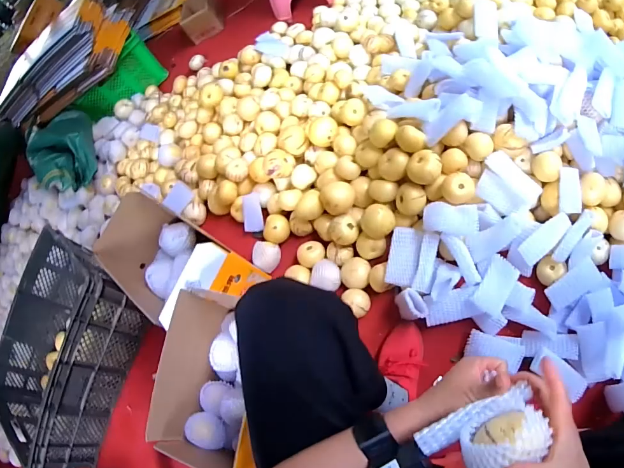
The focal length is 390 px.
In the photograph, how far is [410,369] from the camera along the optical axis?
695 millimetres

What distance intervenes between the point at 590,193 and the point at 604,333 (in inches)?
11.23

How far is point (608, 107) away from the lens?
24.24 inches

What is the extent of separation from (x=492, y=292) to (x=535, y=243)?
0.445 ft

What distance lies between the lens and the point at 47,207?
1.342 meters

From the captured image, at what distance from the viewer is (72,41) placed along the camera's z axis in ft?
3.557

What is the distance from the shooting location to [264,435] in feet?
1.436

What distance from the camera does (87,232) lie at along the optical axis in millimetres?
1212

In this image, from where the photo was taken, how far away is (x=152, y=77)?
1498mm

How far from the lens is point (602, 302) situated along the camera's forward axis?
1.974ft

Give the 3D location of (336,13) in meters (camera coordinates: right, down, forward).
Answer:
(0.047, -0.734, 1.160)

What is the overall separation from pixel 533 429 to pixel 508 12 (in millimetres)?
949

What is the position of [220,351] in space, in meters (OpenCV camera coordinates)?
(-0.178, 0.215, 0.703)

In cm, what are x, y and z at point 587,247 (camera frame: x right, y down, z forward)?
(54.1, 2.0, 63.6)

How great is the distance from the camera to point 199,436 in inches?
25.58

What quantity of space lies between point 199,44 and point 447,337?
1.588m
